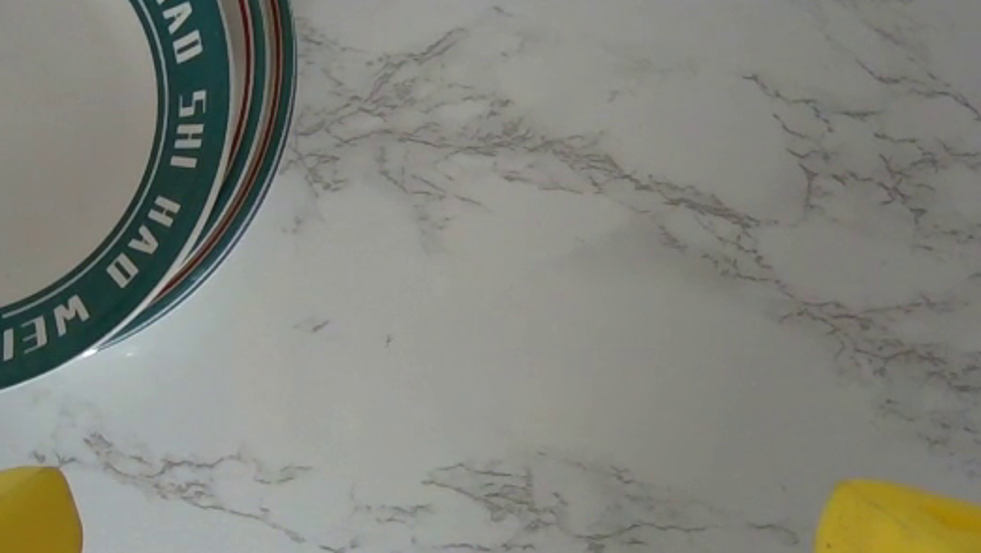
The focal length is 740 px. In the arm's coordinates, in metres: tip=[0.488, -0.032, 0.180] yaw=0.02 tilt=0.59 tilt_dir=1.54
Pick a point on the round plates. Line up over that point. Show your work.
Round plates: at (21, 117)
Going straight down, the gripper lands at: (435, 402)
Offset right in the image ≈ -0.136 m
Offset up in the image ≈ 0.093 m
Image right, in the arm's axes = (cos(yaw), sin(yaw)) = (cos(0.02), sin(0.02)) = (1.000, 0.020)
Image up, in the arm's axes = (-sin(yaw), cos(yaw)) = (-0.020, 1.000)
Move = offset right × image right + offset up × image up = -0.136 × (1.000, 0.020) + 0.093 × (-0.020, 1.000) = (-0.138, 0.090) m
New position = tip + move = (0.488, -0.032) + (-0.138, 0.090) = (0.350, 0.058) m
Distance to move = √((-0.138)² + 0.090²) = 0.165 m
Already lined up (within 0.02 m)? 0.165 ≥ 0.02, so no
